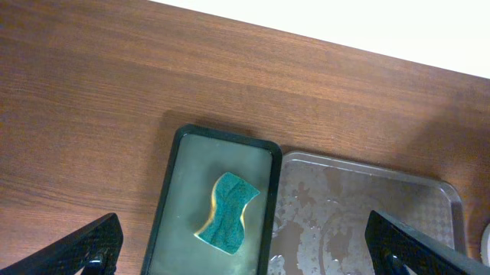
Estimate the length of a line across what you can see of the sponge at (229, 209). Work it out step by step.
Actual size ≈ 11.2 cm
Edge pixels: (214, 247), (242, 180)
Apparent size = √((242 − 214)² + (247 − 180)²) = 73 px
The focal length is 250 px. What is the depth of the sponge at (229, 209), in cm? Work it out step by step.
Distance = focal length × actual size / apparent size = 250 × 11.2 / 73 = 38.4 cm
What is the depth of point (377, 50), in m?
0.59
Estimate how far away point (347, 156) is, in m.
0.51
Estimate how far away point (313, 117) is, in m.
0.52
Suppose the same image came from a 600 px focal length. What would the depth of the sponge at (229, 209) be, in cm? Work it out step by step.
Distance = focal length × actual size / apparent size = 600 × 11.2 / 73 = 92.1 cm
